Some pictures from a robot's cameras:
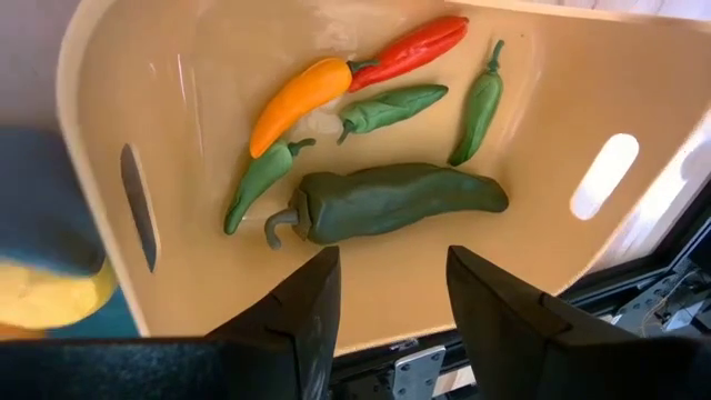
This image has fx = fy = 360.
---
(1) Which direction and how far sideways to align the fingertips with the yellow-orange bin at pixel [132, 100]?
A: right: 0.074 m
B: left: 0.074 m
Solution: B
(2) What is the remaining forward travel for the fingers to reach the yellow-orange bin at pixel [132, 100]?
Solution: 0.008 m
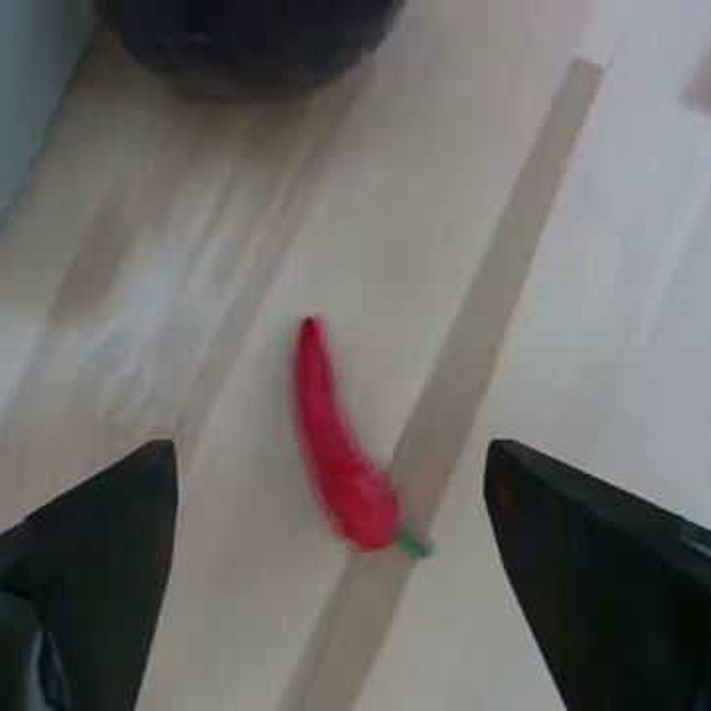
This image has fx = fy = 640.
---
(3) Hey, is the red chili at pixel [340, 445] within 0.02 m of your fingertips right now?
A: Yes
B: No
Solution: B
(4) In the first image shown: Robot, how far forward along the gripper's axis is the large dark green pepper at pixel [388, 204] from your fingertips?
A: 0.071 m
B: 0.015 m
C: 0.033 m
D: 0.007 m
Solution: A
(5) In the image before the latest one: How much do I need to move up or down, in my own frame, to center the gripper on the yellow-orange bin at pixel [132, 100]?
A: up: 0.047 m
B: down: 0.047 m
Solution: A
